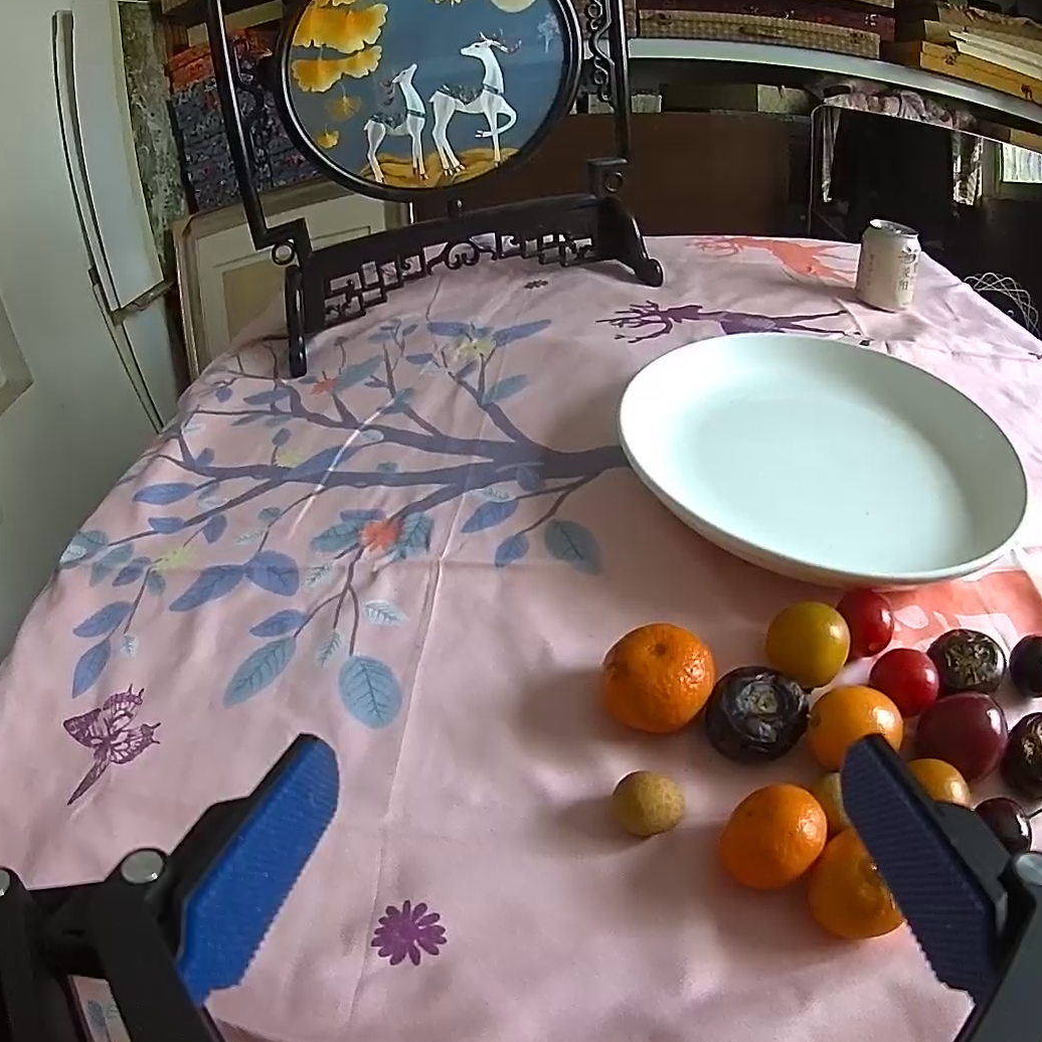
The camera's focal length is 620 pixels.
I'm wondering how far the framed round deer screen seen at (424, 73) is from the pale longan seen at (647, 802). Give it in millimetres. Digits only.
612

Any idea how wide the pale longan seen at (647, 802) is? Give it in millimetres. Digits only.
27

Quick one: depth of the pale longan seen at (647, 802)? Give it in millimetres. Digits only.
203

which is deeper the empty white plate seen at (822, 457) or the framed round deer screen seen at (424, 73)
framed round deer screen

